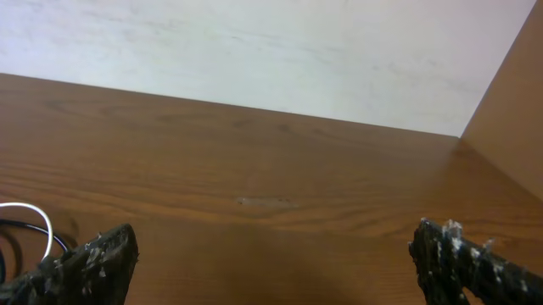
distance from camera to the wooden side panel at <509, 110>? No need to be exact. Spell it out.
Fifty-six centimetres.
What's the depth of the surface at <400, 277> in this frame? No need to be exact. Spell it out.
Twenty-nine centimetres.
Estimate the depth separation of the surface at <270, 122> relative to the surface at <385, 257>. No need to be exact. Spell it out.
Twenty-five centimetres.
